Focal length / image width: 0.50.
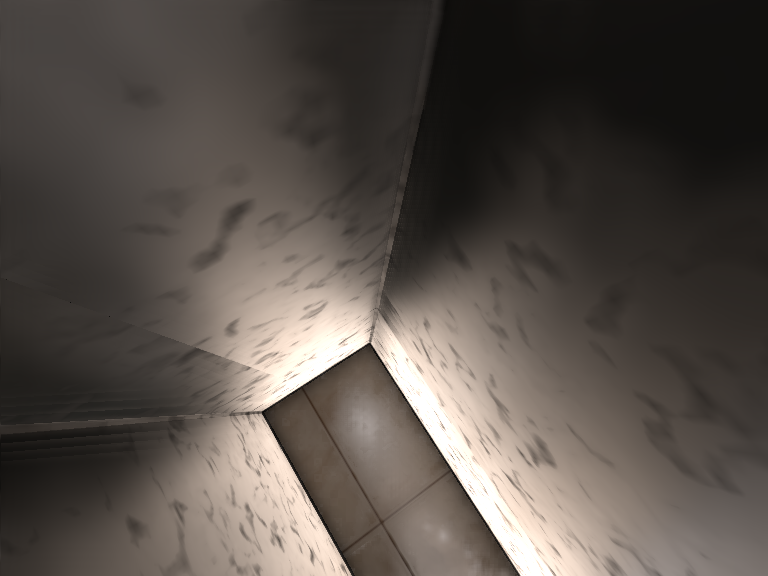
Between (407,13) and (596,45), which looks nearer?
(596,45)

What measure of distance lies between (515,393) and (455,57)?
200 millimetres

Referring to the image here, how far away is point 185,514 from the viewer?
32.3 centimetres

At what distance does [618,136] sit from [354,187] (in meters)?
0.13

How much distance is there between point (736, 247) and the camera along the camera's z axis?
90 mm

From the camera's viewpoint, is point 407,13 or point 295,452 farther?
point 295,452

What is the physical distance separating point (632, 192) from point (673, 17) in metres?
0.04

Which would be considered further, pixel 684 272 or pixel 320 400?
pixel 320 400

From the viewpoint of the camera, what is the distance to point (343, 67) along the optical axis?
0.13 meters

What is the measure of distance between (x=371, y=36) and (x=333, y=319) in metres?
0.34

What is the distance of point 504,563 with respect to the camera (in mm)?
727

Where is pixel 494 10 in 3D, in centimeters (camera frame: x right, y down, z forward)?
(3.1, -7.8, 11.3)

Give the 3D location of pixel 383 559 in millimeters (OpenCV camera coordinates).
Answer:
(-1, 486, 716)

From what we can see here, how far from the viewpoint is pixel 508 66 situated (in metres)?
0.12

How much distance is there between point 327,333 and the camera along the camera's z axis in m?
0.49

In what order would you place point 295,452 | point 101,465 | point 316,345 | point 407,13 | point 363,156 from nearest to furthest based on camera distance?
point 407,13, point 363,156, point 101,465, point 316,345, point 295,452

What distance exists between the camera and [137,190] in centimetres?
12.4

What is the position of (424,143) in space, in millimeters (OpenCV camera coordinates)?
(19, -68, 188)

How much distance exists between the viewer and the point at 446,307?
0.29 m

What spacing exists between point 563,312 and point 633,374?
0.107ft

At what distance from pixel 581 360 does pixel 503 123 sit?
0.10m

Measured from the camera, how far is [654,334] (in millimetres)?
126

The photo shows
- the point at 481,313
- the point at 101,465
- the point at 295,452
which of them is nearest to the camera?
the point at 481,313
